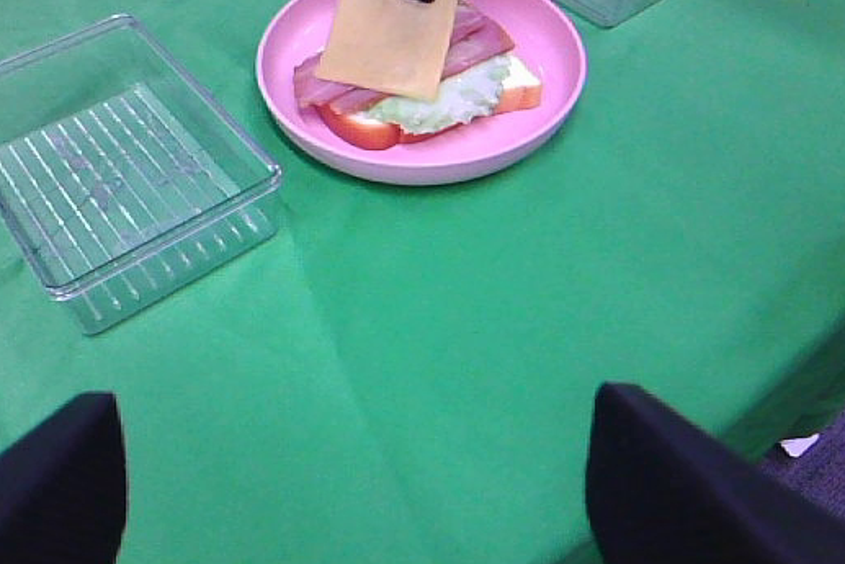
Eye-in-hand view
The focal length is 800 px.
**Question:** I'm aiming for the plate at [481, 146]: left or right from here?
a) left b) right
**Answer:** b

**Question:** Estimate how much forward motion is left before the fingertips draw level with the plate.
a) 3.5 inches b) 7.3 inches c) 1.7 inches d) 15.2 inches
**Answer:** d

